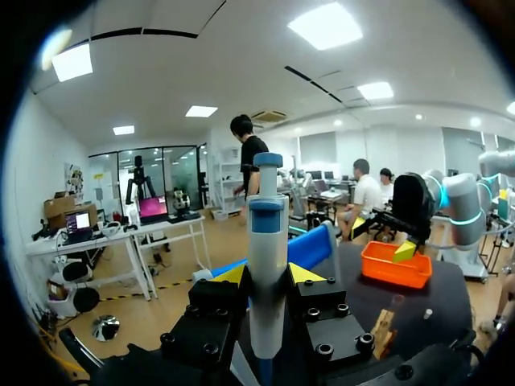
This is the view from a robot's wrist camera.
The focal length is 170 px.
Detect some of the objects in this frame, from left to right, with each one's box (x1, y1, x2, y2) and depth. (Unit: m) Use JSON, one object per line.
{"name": "laptop", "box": [138, 196, 169, 225], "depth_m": 1.618}
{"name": "laptop", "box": [313, 180, 343, 199], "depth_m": 2.705}

